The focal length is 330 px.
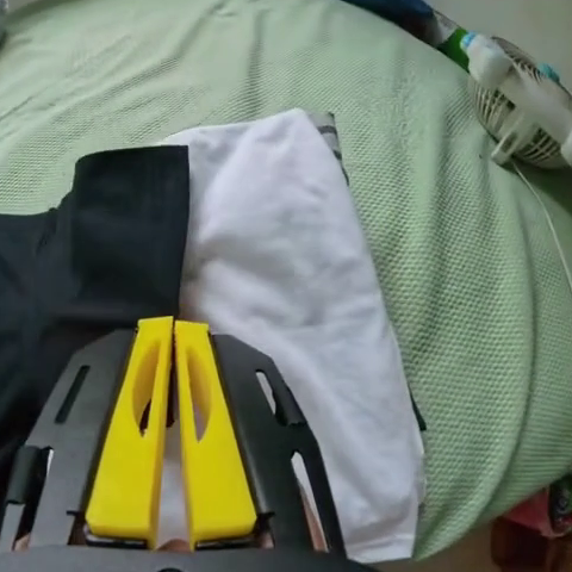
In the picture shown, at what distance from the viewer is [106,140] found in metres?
0.44

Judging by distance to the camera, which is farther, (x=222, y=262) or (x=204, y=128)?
(x=204, y=128)

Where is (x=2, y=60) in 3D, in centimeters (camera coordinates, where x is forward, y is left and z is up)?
(62.0, 75.6, 73.2)

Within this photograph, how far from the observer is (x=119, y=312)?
0.23m

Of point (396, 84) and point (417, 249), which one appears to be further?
point (396, 84)

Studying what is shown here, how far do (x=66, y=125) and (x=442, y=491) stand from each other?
0.76m

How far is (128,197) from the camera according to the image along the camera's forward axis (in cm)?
24.9

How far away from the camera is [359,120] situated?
1.682 feet

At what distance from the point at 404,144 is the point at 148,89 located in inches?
17.16

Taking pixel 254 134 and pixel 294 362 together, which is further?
pixel 254 134

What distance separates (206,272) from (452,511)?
381 mm

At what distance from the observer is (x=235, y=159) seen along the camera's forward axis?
29.9 cm

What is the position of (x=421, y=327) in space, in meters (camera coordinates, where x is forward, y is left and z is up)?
(0.374, -0.156, -0.042)

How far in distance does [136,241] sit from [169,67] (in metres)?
0.51

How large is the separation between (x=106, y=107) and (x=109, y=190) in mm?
366

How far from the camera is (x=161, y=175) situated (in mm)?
257

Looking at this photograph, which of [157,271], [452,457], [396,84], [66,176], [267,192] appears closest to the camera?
[157,271]

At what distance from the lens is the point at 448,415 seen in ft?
1.13

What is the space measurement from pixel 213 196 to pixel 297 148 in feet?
0.31

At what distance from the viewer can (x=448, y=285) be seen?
1.318 ft

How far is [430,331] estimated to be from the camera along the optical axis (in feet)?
1.23

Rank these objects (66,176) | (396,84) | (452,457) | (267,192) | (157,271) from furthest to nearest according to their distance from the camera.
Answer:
(396,84) → (66,176) → (452,457) → (267,192) → (157,271)

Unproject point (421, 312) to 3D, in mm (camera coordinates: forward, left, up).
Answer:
(379, -157, -27)
